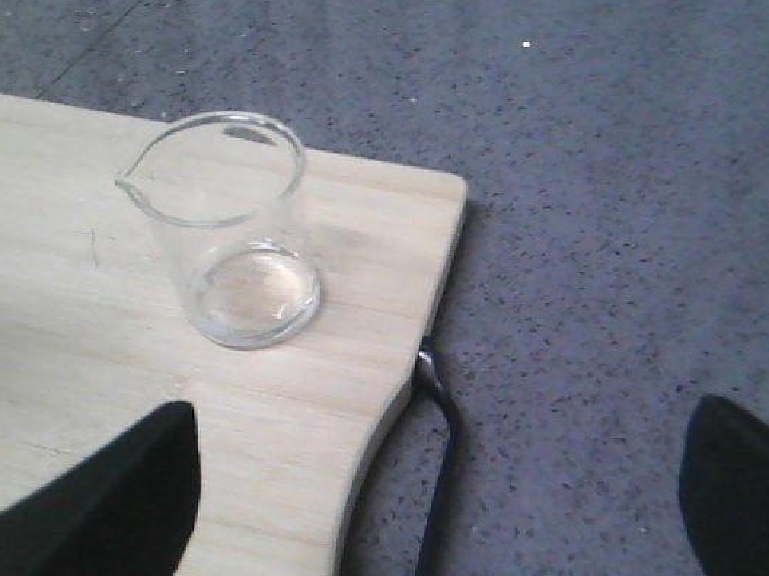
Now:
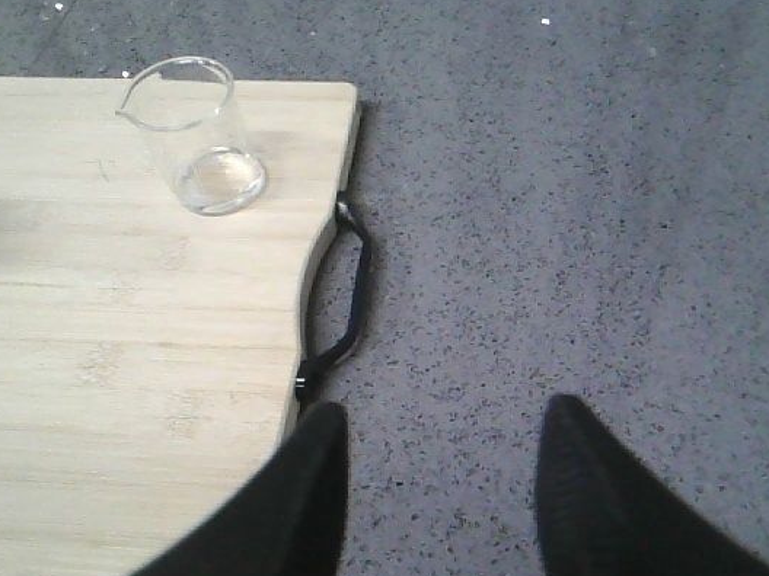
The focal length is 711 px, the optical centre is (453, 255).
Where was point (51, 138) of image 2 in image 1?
[40, 189]
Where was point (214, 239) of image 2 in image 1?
[228, 388]
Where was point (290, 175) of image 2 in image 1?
[357, 300]
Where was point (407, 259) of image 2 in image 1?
[511, 464]
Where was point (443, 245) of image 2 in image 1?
[568, 448]
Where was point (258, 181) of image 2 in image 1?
[309, 302]
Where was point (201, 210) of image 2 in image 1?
[217, 338]
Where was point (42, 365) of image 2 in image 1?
out of view
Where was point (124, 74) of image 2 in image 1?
[161, 115]
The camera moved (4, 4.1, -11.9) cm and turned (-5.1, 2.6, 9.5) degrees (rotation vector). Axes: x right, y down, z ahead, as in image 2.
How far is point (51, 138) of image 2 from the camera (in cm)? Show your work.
Match in image 1: (40, 189)
Lens distortion: small
With the camera's turn undone = (40, 189) rotated by (5.1, -2.6, -9.5) degrees = (-19, 197)
Parallax in x = -19 - 51 = -70 px
Pixels from centre = -19 - 453 = -472 px
Depth = (focal length × move right - pixels from centre × move ahead) / parallax = (711 × 4 - (-472) × (-11.9)) / (-70) = (2844 - 5616.8) / (-70) = -2772.8 / (-70) = 39.6 cm
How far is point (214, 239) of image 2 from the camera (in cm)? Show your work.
Match in image 1: (228, 388)
Lens distortion: small
With the camera's turn undone = (228, 388) rotated by (5.1, -2.6, -9.5) degrees = (216, 363)
Parallax in y = 363 - 239 = 124 px
Pixels from centre = 363 - 255 = 108 px
Depth = (focal length × move down - pixels from centre × move ahead) / parallax = (711 × 4.1 - 108 × (-11.9)) / 124 = (2915.1 - (-1285.2)) / 124 = 4200.3 / 124 = 33.9 cm
